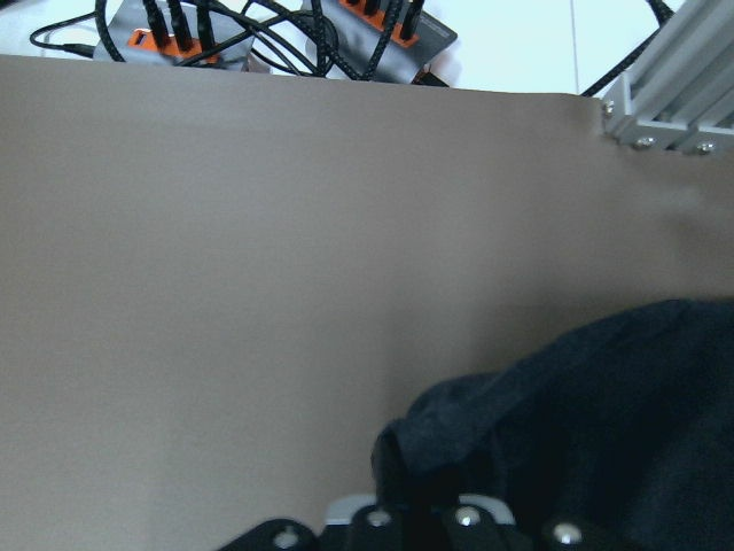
1. At which pixel can you see the bunched clothes, and how far away, in metres?
(574,425), 0.20 m
2. How far is the point at (653,137) located from the point at (552,381)? No need to be exact.
Roughly 0.16 m.
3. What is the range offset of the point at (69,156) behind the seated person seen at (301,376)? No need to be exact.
I can't tell, because I don't see any seated person.
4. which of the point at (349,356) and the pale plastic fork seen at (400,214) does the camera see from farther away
This image doesn't seem to have a pale plastic fork in it.
5. Are the camera and the point at (709,198) separated by more than 0.6 m? (Y/N)
N
